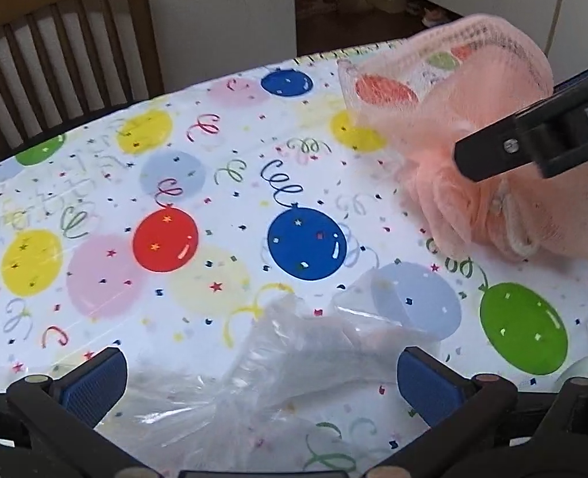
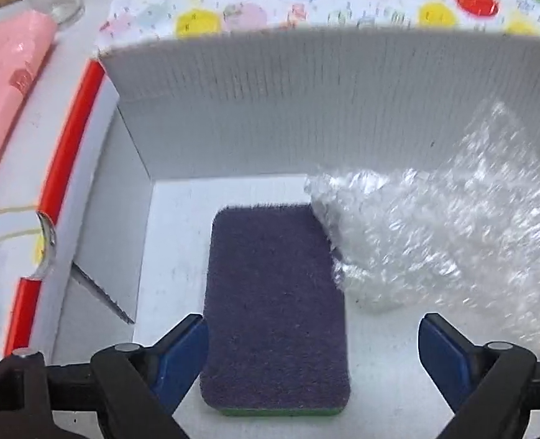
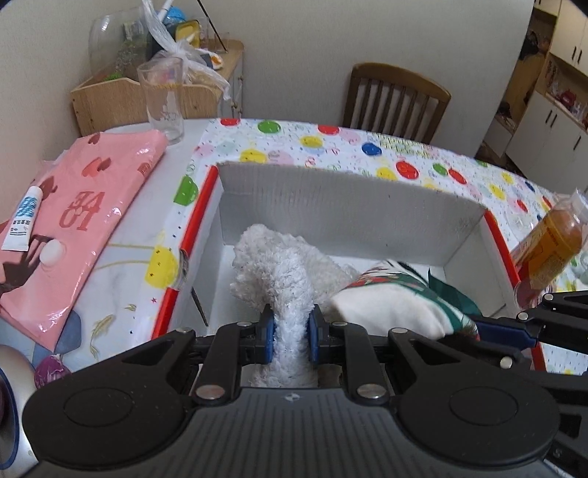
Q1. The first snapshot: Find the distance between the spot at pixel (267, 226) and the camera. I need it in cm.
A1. 21.6 centimeters or so.

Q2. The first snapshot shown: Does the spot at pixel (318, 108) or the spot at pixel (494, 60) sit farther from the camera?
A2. Probably the spot at pixel (318, 108).

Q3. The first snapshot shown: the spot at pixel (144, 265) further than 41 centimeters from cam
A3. No

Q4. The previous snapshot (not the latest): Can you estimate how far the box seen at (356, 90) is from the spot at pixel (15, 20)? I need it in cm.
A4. approx 33.7 centimeters

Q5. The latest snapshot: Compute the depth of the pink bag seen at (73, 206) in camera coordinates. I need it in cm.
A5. Roughly 29.0 centimeters.

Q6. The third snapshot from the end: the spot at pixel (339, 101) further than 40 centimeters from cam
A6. No

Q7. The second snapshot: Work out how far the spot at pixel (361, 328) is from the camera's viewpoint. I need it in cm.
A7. Maybe 23.8 centimeters.

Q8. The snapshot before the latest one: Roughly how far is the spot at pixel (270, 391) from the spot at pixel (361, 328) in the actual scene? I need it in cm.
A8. Somewhere around 6.7 centimeters.

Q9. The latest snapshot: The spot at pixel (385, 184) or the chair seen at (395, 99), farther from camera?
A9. The farther one is the chair seen at (395, 99).

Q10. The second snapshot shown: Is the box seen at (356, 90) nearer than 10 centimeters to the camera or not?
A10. No

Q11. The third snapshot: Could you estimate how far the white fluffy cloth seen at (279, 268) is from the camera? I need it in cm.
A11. I'd say 13.4 centimeters.

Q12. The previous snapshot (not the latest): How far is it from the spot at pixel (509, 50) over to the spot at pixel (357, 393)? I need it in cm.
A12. 19.0 centimeters

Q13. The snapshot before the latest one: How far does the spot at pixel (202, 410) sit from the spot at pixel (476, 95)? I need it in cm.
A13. Roughly 22.0 centimeters in a straight line.

